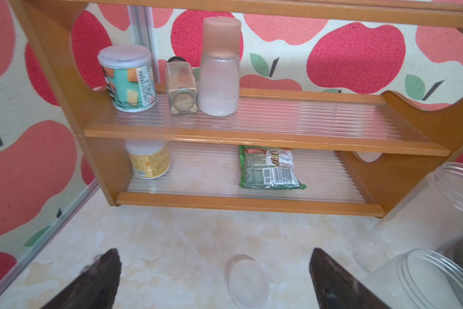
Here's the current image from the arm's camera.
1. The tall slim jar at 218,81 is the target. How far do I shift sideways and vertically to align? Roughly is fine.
4mm to the right / 46mm up
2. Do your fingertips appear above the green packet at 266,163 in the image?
no
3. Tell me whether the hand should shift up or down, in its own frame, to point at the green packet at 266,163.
down
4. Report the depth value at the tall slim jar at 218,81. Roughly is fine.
approx. 260mm
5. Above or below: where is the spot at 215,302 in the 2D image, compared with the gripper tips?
below
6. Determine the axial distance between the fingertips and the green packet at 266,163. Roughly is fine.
approx. 264mm
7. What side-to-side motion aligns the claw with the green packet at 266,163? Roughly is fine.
100mm to the right
